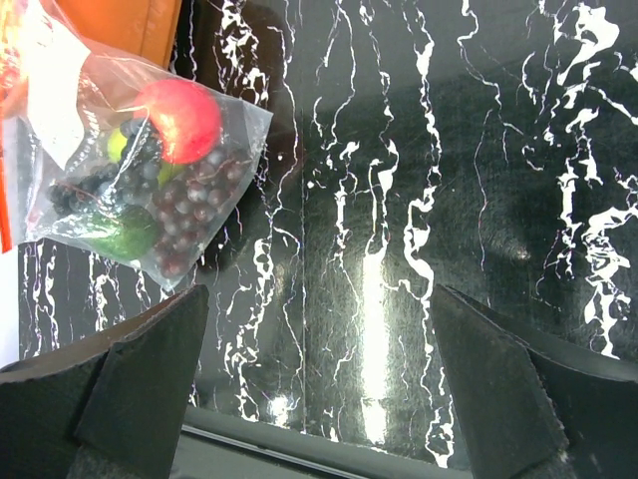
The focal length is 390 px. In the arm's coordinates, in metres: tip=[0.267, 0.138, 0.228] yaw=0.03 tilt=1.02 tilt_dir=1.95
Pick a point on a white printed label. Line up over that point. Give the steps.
White printed label: pixel (54, 59)
Where the gripper would land: (444, 277)
Error right in the image ≈ -0.267 m
Error up in the image ≈ 0.182 m
Image right, in the arm's axes = (cos(yaw), sin(yaw)) = (cos(0.03), sin(0.03)) = (1.000, 0.030)
Image up, in the arm's axes = (-sin(yaw), cos(yaw)) = (-0.030, 1.000)
Move = error right × image right + error up × image up = -0.267 × (1.000, 0.030) + 0.182 × (-0.030, 1.000) = (-0.272, 0.174) m
New position = tip + move = (0.267, 0.138) + (-0.272, 0.174) = (-0.005, 0.312) m
Distance to move = √((-0.272)² + 0.174²) = 0.323 m
Lined up already (within 0.02 m)? 0.323 ≥ 0.02, so no
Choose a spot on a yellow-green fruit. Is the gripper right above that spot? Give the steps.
Yellow-green fruit: pixel (118, 140)
Where the gripper would land: (444, 277)
Error right in the image ≈ -0.248 m
Error up in the image ≈ 0.124 m
Image right, in the arm's axes = (cos(yaw), sin(yaw)) = (cos(0.03), sin(0.03)) = (1.000, 0.030)
Image up, in the arm's axes = (-sin(yaw), cos(yaw)) = (-0.030, 1.000)
Move = error right × image right + error up × image up = -0.248 × (1.000, 0.030) + 0.124 × (-0.030, 1.000) = (-0.252, 0.117) m
New position = tip + move = (0.267, 0.138) + (-0.252, 0.117) = (0.015, 0.255) m
Distance to move = √((-0.252)² + 0.117²) = 0.278 m
Lined up (within 0.02 m)? 0.278 ≥ 0.02, so no
